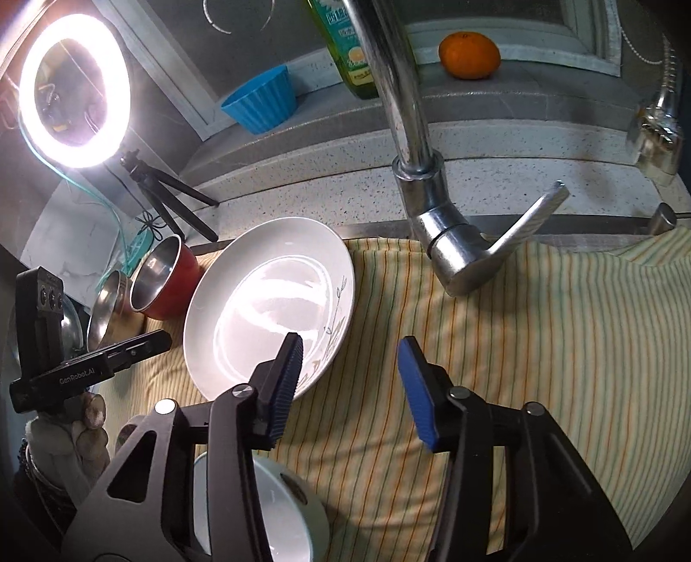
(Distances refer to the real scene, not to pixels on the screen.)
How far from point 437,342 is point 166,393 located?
299 millimetres

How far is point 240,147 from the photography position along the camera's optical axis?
34.4 centimetres

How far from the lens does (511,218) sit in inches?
8.71

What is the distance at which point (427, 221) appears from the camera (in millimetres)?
174

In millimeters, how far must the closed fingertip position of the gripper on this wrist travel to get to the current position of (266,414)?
65

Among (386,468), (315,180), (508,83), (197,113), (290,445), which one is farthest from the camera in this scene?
(197,113)

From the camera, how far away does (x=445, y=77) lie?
0.24 meters

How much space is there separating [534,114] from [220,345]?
1.368 ft

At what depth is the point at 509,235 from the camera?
0.13 metres

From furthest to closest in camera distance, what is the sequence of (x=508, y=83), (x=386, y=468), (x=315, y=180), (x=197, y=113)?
(x=197, y=113) → (x=315, y=180) → (x=508, y=83) → (x=386, y=468)

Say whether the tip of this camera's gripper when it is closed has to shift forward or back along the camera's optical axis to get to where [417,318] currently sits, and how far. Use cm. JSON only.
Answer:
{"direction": "forward", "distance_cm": 5.1}

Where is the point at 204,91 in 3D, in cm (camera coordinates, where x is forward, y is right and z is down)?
(36.4, -27.1, -34.7)

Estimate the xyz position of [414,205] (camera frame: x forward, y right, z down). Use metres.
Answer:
(0.176, 0.047, -0.047)

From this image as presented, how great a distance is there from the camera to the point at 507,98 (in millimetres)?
202

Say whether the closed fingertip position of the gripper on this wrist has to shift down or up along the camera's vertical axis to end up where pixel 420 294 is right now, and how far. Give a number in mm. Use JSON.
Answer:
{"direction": "up", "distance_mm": 22}

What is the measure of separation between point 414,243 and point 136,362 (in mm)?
252

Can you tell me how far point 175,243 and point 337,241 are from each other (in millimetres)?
230

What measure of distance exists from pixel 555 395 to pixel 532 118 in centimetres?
27.8

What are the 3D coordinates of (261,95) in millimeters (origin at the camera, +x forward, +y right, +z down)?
(272, -108, -227)

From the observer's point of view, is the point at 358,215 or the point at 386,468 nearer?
the point at 386,468

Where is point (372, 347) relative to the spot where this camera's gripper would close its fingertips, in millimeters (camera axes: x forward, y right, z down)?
(55, 17, 16)

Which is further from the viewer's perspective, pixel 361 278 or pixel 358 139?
pixel 358 139

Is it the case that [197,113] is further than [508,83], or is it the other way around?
[197,113]

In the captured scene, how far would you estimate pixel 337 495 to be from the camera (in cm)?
14.0

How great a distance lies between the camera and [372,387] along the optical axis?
0.560ft

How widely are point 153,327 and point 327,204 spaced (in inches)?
11.87

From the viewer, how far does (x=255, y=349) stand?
0.728 feet
